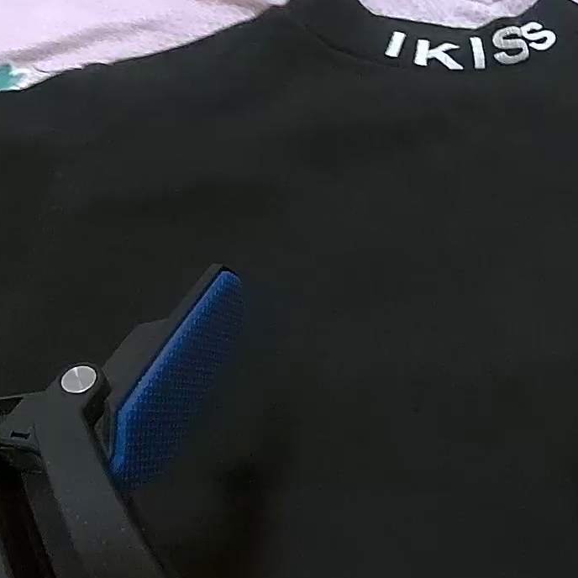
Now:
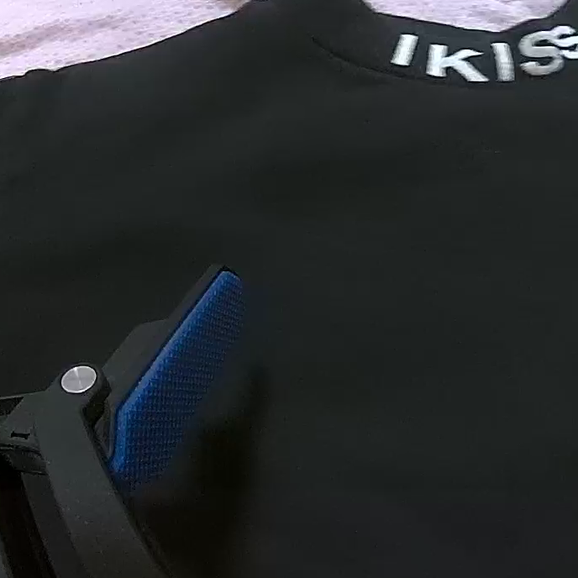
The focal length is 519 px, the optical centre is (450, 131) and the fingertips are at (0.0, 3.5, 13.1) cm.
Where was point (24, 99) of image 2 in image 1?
[85, 86]
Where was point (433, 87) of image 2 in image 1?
[419, 76]
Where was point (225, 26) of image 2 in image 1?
[248, 27]
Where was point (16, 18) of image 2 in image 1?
[68, 21]
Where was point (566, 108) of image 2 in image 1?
[539, 95]
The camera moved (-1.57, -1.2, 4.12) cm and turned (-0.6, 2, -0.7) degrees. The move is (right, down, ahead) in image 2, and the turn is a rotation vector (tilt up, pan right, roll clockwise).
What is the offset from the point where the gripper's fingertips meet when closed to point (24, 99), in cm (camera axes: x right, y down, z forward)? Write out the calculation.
Same point in image 1: (85, 86)
Lens distortion: too large to triangulate
Depth by eye ~ 14.0 cm
Right of the camera ~ -15.4 cm
Down from the camera ~ -1.2 cm
From the fingertips = (right, down, depth) - fingertips = (-15.4, -1.2, 14.0) - (0.0, 3.5, 13.1) = (-15.4, -4.7, 0.9) cm
Between the fingers? no
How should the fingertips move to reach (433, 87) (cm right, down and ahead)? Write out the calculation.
Same point in image 1: (419, 76)
Lens distortion: small
With the camera's turn undone = (419, 76) rotated by (0.6, -2, 0.7) degrees = (401, 70)
Parallax in x = 401 - 433 = -32 px
Pixels from centre = 401 - 450 = -49 px
Depth = (focal length * move right - pixels from centre * move ahead) / parallax = (519 * (-1.57) - (-49) * 4.12) / (-32) = (-814.83 - (-201.88)) / (-32) = -612.95 / (-32) = 19.2 cm
Right of the camera = (x - centre x) * depth / focal length = (433 - 450) * 19.2 / 519 = -0.6 cm
Down from the camera = (y - centre y) * depth / focal length = (87 - 131) * 19.2 / 519 = -1.6 cm
From the fingertips = (right, down, depth) - fingertips = (-0.6, -1.6, 19.2) - (0.0, 3.5, 13.1) = (-0.6, -5.1, 6.1) cm
Between the fingers? no
